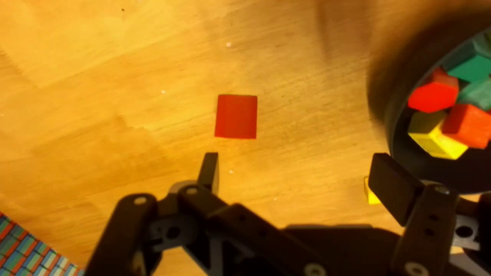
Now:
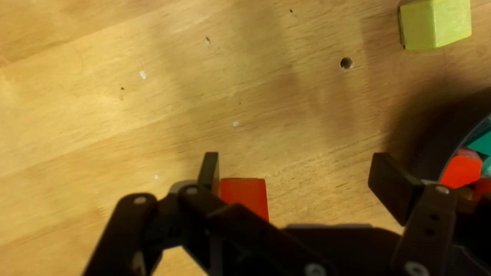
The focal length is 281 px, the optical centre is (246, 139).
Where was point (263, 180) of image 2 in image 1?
[256, 97]
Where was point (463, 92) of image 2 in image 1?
[465, 12]
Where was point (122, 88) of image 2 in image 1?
[122, 9]
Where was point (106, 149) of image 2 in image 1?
[118, 66]
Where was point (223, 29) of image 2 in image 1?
out of view
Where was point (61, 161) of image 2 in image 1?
[83, 75]
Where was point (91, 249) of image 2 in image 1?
[119, 147]
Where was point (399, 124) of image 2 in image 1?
[390, 46]
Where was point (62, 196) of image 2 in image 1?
[89, 104]
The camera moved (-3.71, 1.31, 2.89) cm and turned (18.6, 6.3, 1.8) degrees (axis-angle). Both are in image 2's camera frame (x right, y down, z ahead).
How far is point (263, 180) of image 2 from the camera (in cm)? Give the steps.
In image 1: (256, 97)
Lens distortion: small
Without the rotation = (256, 97) rotated by (-18.6, -6.3, -1.8) degrees = (225, 189)
Disparity in x = 225 - 263 = -38 px
Pixels from centre = 225 - 246 = -21 px
Depth = (focal length * move right - pixels from centre * move ahead) / disparity = (281 * (-3.71) - (-21) * 2.89) / (-38) = (-1042.51 - (-60.69)) / (-38) = -981.82 / (-38) = 25.8 cm
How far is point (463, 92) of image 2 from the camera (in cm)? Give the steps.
In image 1: (465, 12)
Lens distortion: small
Without the rotation = (465, 12) rotated by (-18.6, -6.3, -1.8) degrees = (402, 111)
Disparity in x = 402 - 463 = -61 px
Pixels from centre = 402 - 246 = 156 px
Depth = (focal length * move right - pixels from centre * move ahead) / disparity = (281 * (-3.71) - 156 * 2.89) / (-61) = (-1042.51 - 450.84) / (-61) = -1493.35 / (-61) = 24.5 cm
